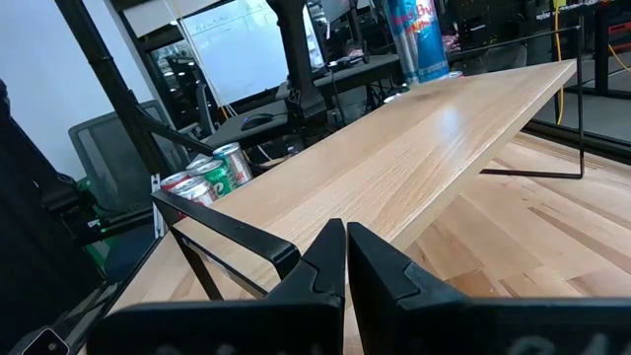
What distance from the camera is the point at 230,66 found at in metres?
3.350

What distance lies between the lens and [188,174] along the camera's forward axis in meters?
0.566

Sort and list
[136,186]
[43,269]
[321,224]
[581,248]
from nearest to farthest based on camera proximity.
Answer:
[321,224] < [581,248] < [136,186] < [43,269]

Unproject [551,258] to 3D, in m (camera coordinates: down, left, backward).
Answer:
(0.078, -0.219, -0.300)

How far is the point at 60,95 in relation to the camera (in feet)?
7.761

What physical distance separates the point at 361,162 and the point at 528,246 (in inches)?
7.98

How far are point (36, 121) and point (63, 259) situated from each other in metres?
0.989

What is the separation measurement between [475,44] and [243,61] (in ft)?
7.289

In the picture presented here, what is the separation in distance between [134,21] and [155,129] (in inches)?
135.70

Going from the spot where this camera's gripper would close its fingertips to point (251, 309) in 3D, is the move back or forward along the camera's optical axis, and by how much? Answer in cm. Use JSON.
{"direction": "back", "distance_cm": 7.5}

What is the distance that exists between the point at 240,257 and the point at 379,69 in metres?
1.079

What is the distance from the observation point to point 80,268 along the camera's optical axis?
224.9 centimetres

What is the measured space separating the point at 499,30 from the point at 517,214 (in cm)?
241.4

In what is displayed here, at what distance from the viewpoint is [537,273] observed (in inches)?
11.41

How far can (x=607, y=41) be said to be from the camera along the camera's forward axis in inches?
106.01

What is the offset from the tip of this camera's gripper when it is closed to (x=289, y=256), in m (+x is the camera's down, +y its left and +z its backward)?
(0.014, 0.023, -0.019)

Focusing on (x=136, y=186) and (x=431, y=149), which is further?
(x=136, y=186)

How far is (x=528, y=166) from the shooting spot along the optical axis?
0.462 meters

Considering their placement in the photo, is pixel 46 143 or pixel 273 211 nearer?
pixel 273 211

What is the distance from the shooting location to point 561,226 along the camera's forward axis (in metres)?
0.334

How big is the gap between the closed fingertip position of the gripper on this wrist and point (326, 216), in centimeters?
9.3

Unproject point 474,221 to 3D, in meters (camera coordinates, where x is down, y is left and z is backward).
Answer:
(0.054, -0.187, -0.386)

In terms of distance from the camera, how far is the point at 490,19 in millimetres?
2211

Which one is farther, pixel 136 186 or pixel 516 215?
pixel 136 186

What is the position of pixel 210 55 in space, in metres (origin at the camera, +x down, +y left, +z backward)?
(-1.267, 1.158, -3.307)

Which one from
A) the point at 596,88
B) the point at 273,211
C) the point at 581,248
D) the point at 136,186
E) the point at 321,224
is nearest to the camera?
the point at 321,224

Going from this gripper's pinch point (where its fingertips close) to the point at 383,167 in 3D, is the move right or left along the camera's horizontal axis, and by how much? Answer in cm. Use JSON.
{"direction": "right", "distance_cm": 3.7}
